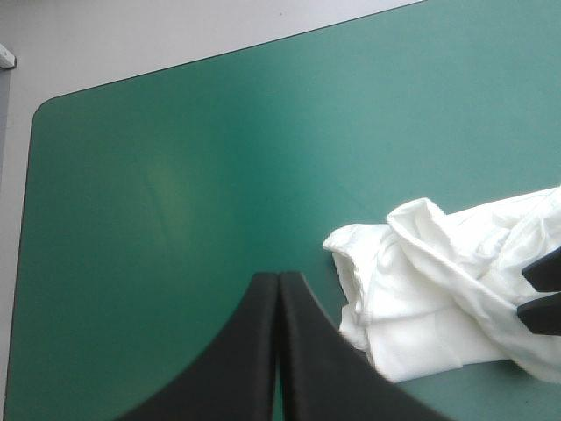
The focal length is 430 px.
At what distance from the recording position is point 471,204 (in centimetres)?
43.4

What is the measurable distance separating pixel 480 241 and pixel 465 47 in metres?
0.234

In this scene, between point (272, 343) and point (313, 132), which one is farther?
point (313, 132)

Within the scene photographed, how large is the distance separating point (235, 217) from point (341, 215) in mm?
117

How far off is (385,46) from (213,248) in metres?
0.319

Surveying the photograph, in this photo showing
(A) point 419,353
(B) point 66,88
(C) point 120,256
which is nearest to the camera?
(A) point 419,353

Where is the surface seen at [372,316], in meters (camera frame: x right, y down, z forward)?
(0.087, 0.116, 0.395)

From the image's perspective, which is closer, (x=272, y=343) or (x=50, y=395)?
(x=272, y=343)

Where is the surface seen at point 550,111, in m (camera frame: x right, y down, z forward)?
(0.285, -0.080, 0.455)

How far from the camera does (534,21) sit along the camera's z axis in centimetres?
50.1

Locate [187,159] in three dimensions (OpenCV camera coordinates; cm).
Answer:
(-10.9, -3.6, 52.6)

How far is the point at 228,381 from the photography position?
68 mm

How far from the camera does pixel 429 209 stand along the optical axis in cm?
42.0

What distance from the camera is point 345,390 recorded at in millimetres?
65

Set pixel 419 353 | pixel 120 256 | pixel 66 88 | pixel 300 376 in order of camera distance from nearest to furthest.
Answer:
pixel 300 376 → pixel 419 353 → pixel 120 256 → pixel 66 88

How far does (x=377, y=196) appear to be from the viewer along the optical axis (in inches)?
18.02

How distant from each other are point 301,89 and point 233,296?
0.855 feet

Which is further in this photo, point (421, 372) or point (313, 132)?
point (313, 132)

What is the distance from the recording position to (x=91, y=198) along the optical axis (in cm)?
53.1

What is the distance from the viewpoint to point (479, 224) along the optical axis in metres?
0.421

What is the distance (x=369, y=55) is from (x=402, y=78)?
0.174ft

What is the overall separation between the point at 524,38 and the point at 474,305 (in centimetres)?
31.2

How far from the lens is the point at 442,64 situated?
505 millimetres
